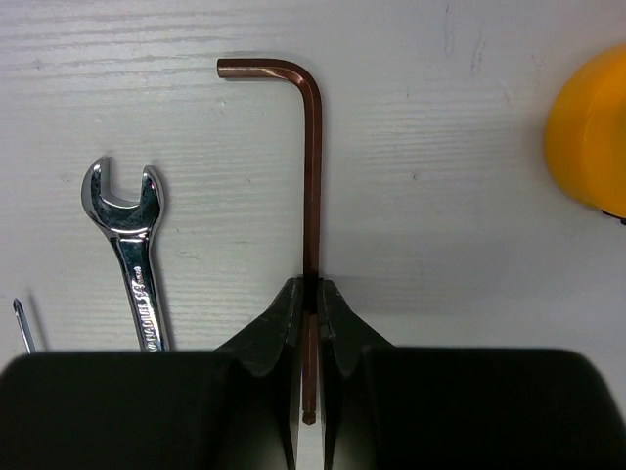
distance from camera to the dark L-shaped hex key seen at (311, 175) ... 135 mm
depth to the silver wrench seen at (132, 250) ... 143 mm
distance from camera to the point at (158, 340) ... 155 mm
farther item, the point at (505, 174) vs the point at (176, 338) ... the point at (176, 338)
